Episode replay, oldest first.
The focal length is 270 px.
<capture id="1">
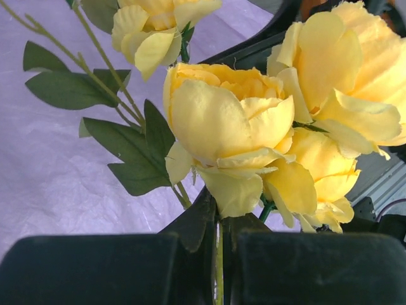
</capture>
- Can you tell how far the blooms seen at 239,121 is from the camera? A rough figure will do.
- 8 cm
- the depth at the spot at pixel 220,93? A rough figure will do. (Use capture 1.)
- 8 cm
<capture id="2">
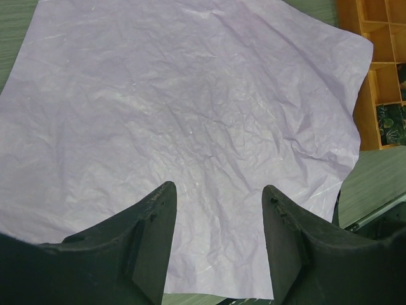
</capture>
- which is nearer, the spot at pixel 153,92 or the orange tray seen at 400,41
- The spot at pixel 153,92
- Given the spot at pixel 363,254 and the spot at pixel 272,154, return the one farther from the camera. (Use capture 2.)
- The spot at pixel 272,154
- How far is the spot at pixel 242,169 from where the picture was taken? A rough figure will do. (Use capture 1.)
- 9 cm
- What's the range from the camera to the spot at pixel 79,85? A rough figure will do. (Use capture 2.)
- 39 cm
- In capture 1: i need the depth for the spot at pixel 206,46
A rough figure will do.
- 43 cm
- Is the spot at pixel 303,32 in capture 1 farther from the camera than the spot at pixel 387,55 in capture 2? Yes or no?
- No
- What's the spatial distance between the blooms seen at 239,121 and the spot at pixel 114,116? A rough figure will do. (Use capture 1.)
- 32 cm
